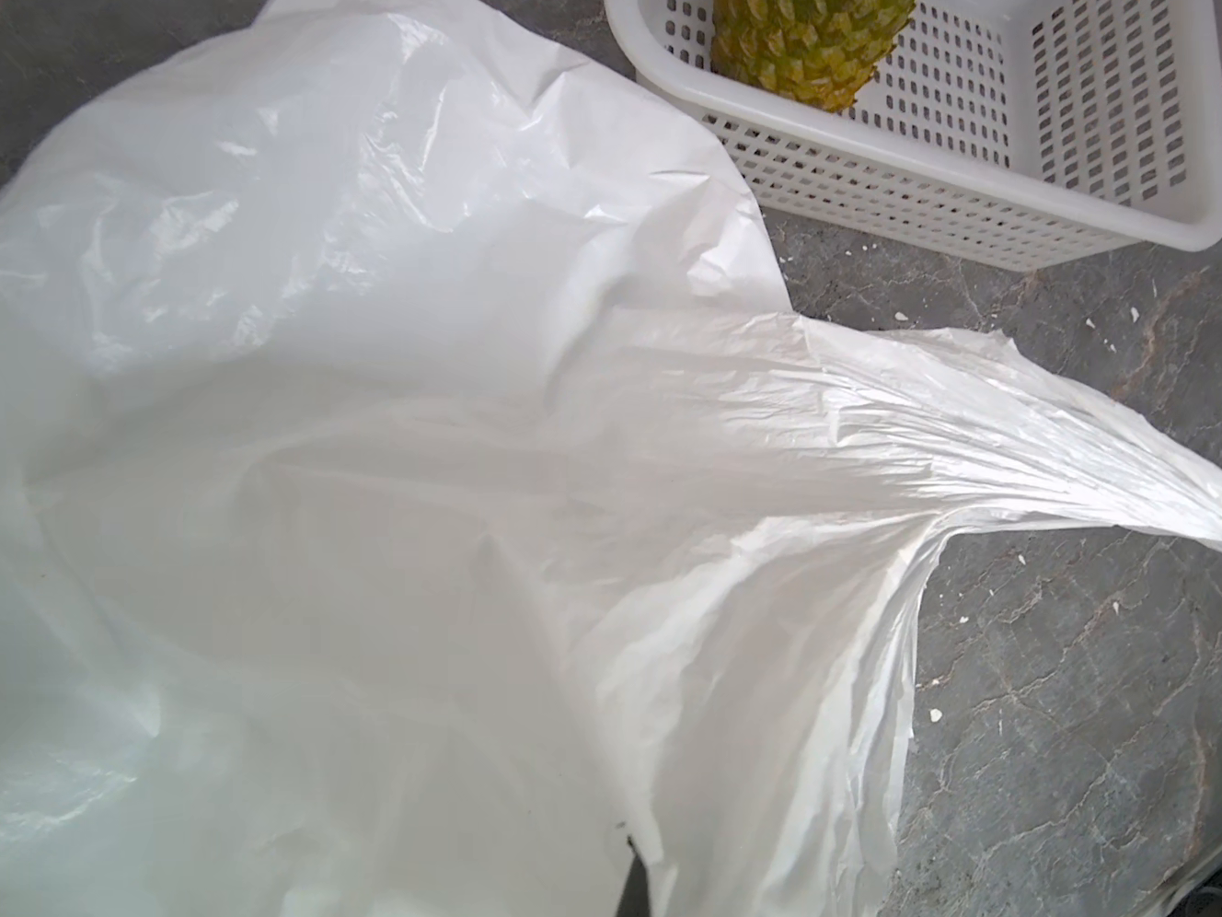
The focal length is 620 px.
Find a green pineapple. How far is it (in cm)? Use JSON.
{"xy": [803, 32], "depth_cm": 30.9}
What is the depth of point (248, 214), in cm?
15.8
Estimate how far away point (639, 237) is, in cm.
19.6
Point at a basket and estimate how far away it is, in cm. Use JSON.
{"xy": [1030, 144], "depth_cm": 42.5}
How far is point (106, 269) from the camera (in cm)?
14.5
